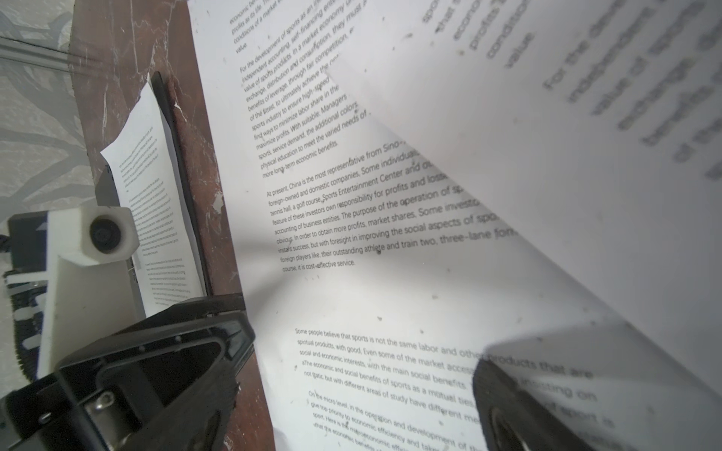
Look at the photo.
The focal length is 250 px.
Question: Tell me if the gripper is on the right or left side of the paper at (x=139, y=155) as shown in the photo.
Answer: Right

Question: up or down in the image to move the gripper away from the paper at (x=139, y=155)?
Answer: Down

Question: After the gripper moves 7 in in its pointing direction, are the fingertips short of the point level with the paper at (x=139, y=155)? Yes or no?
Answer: Yes

